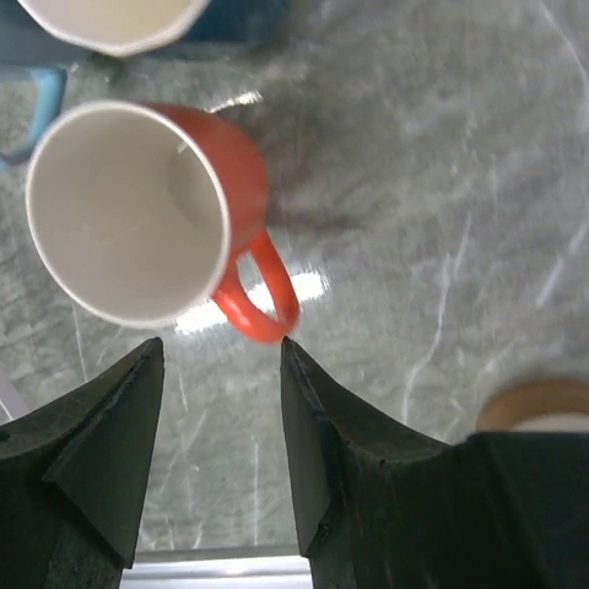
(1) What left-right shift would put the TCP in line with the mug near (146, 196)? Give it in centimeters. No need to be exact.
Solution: Centering the tool tip on the mug near (146, 196) calls for a sideways translation of 4 cm to the left.
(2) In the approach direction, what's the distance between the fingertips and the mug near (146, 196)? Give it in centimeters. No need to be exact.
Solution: Projected onto the approach axis, the distance from the fingertips to the mug near (146, 196) comes to 11 cm.
